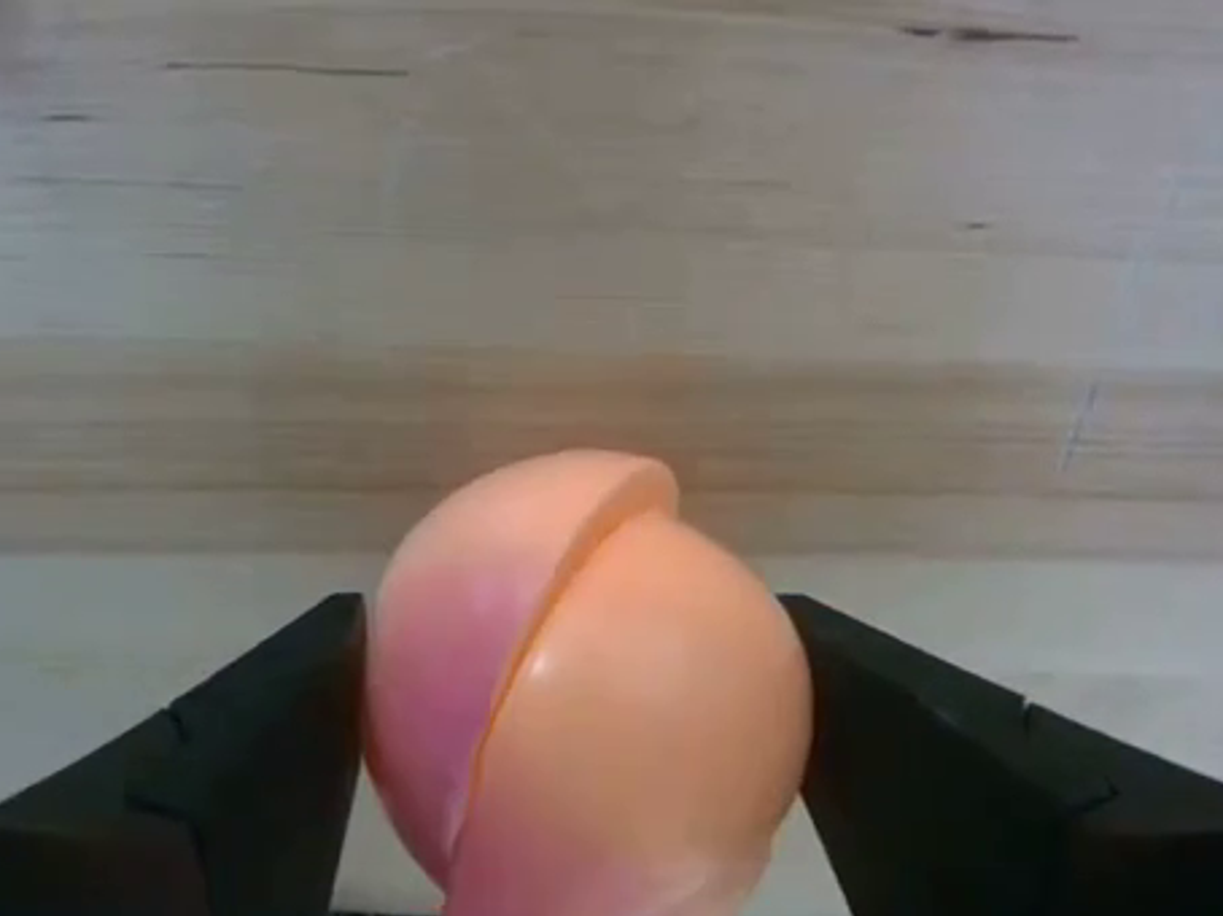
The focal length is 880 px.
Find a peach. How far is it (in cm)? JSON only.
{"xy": [585, 707], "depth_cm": 8.3}
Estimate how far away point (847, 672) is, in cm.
8.6
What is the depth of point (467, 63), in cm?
9.7
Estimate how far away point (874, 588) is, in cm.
11.8
